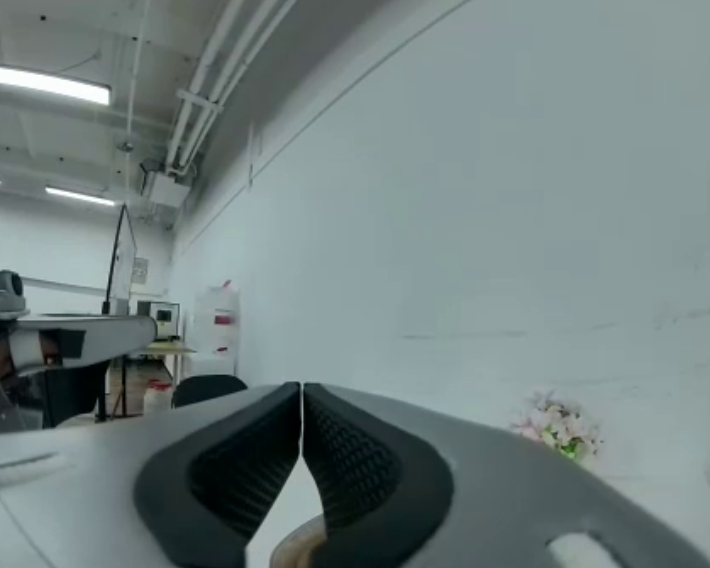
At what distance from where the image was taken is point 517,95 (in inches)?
21.23

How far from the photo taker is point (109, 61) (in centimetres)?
124.6

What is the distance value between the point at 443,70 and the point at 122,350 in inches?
40.48

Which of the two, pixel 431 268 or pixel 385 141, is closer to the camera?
pixel 431 268

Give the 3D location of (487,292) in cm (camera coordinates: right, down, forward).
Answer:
(31.7, 2.3, 60.4)

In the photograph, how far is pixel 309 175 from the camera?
1.153 m

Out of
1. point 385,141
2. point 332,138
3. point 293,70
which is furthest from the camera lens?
point 293,70

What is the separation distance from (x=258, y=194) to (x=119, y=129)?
8.670 ft

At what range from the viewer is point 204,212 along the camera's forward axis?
253.7 cm

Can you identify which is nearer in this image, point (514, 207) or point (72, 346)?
point (72, 346)

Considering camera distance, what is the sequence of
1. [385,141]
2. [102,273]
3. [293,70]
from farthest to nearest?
[102,273] > [293,70] > [385,141]

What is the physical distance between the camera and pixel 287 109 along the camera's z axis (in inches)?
56.78

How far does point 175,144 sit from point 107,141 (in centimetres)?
168.7

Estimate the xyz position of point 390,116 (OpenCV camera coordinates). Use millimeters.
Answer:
(150, -599, 829)

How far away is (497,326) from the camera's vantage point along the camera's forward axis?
0.581m

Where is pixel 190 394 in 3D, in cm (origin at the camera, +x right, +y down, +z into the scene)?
(-77.9, 56.4, 104.8)

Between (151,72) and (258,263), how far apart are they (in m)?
2.480

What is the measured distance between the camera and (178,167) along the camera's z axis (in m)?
2.191

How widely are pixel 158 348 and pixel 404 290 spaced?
2406mm

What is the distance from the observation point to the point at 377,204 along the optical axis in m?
0.858

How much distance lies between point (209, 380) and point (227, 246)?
1.098 m

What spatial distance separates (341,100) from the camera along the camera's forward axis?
1.024m

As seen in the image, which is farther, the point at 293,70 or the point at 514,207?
the point at 293,70
